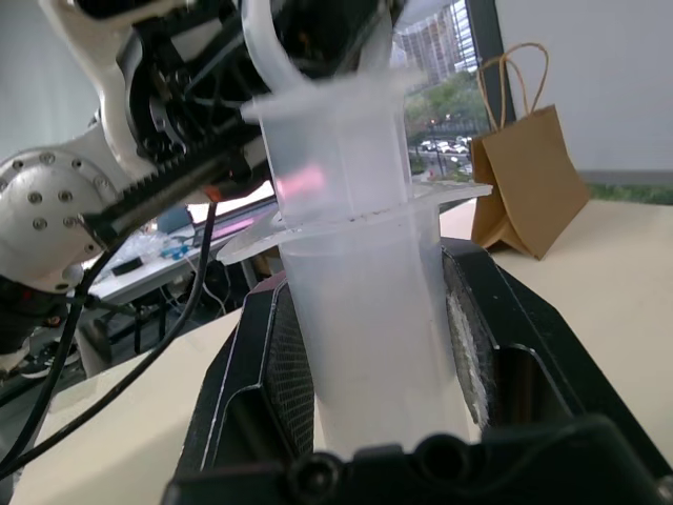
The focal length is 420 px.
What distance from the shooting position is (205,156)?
108 mm

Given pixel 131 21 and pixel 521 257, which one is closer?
pixel 131 21

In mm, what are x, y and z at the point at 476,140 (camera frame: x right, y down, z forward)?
(171, -132, 487)

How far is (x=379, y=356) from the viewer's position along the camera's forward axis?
3.16 inches

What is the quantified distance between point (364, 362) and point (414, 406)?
0.01 meters

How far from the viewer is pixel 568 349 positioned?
0.202ft

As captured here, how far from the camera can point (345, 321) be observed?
7.9cm

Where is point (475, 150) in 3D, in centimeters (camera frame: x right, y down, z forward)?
(17.2, -12.0, 49.2)

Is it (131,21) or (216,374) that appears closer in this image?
(216,374)

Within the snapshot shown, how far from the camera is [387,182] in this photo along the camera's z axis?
76 millimetres

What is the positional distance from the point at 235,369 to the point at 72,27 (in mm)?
122

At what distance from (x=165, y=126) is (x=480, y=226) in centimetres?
46.4

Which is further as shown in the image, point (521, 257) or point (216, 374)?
point (521, 257)

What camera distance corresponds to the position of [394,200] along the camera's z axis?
3.02 inches

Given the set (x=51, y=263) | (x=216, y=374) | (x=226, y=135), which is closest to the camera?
(x=216, y=374)

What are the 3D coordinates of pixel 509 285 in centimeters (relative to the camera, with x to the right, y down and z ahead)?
(3.1, 0.6, 7.1)

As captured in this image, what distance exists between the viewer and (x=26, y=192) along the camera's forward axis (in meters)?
0.18

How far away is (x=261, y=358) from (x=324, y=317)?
0.02 metres

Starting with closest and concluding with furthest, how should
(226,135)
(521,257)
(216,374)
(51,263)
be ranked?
(216,374)
(226,135)
(51,263)
(521,257)

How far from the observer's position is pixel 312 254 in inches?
3.05

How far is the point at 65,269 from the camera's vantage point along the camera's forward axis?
21.0cm

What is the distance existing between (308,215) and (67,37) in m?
0.11
